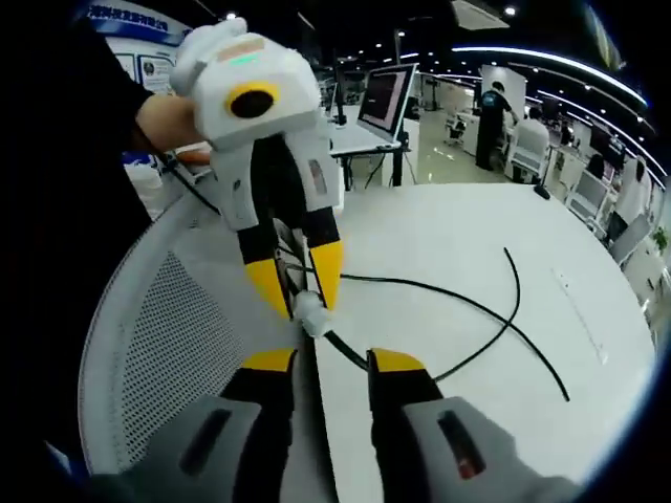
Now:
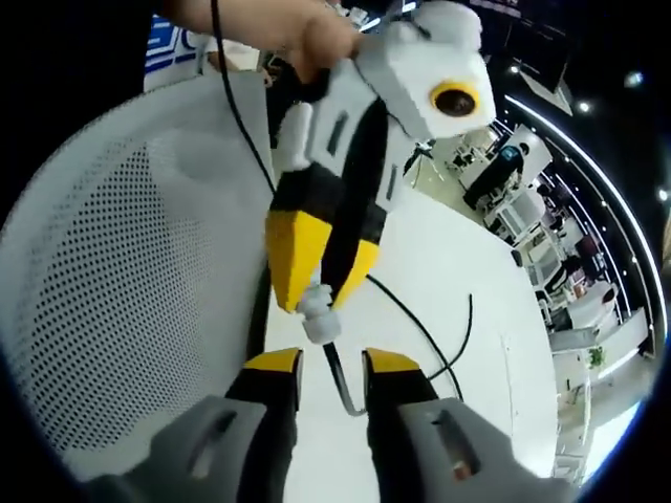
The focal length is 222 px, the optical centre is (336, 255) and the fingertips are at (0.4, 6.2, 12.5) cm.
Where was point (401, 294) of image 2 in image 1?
[431, 280]
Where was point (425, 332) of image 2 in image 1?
[470, 303]
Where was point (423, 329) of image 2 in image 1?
[466, 301]
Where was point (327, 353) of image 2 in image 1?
[334, 342]
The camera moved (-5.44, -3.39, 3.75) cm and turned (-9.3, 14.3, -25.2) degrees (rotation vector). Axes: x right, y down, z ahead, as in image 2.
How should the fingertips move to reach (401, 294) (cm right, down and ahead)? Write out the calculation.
Match in image 1: (431, 280)
Lens distortion: too large to triangulate
Estimated depth ≈ 36.8 cm
Right of the camera ≈ 11.2 cm
Down from the camera ≈ 6.8 cm
From the fingertips = (right, down, depth) - fingertips = (11.2, 6.8, 36.8) - (0.4, 6.2, 12.5) = (10.8, 0.6, 24.3) cm
Between the fingers? no
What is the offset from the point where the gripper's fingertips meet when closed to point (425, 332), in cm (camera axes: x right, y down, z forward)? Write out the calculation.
Match in image 1: (470, 303)
Lens distortion: too large to triangulate
Estimated depth ≈ 33.9 cm
Right of the camera ≈ 15.1 cm
Down from the camera ≈ 13.1 cm
From the fingertips = (right, down, depth) - fingertips = (15.1, 13.1, 33.9) - (0.4, 6.2, 12.5) = (14.7, 6.9, 21.4) cm
Between the fingers? no
